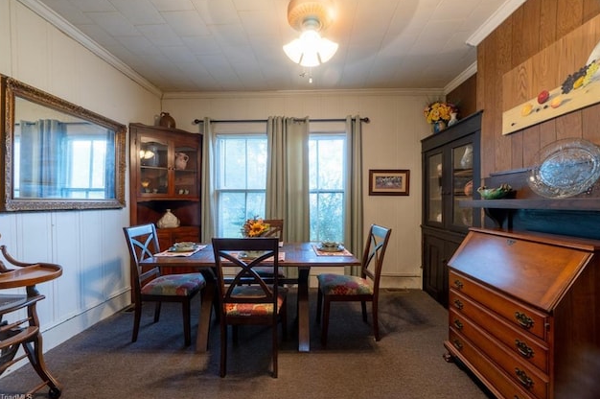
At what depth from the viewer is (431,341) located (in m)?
2.24

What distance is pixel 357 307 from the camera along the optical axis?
2.95 m

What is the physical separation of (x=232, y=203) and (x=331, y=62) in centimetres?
216

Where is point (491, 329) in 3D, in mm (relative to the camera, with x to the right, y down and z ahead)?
(1101, 748, 1558)

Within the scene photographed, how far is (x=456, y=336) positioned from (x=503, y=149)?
1.47 metres

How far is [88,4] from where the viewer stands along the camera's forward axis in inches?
79.0

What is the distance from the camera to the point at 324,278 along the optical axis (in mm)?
2422

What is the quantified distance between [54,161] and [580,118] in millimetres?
3610

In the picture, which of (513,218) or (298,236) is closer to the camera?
(513,218)

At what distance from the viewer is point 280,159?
354 centimetres

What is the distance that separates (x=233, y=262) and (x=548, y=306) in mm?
1666

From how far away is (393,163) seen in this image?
3635 mm

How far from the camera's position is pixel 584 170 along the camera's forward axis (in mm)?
1446

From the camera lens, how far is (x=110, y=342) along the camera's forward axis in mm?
2204

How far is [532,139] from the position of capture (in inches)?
73.4

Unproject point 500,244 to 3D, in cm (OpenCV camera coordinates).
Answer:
(123, 27, 166)

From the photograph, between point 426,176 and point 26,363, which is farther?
point 426,176

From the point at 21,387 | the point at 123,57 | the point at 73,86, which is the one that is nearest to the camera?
the point at 21,387

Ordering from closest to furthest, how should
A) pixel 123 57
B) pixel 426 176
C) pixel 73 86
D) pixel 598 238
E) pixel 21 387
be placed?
pixel 598 238, pixel 21 387, pixel 73 86, pixel 123 57, pixel 426 176

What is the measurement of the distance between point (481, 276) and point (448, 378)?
0.75 meters

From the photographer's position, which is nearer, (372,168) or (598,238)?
(598,238)

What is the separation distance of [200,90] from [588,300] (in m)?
4.04

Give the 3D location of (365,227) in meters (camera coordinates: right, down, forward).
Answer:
(0.89, 0.38, 3.66)
